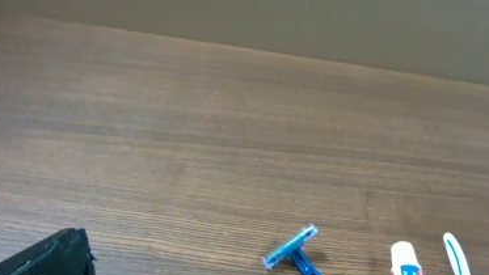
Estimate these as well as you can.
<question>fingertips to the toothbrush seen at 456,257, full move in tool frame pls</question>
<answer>right: 12.0cm / down: 17.2cm / forward: 16.2cm</answer>
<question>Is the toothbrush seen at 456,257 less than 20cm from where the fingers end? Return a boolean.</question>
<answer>false</answer>
